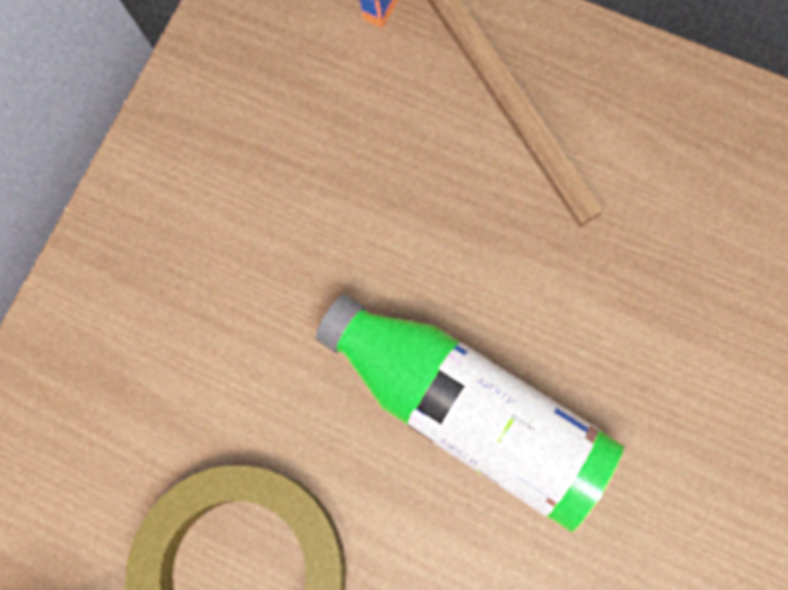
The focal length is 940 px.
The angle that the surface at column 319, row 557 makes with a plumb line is 90 degrees.
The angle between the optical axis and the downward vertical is 13 degrees.
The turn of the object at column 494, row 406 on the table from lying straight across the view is 33 degrees.
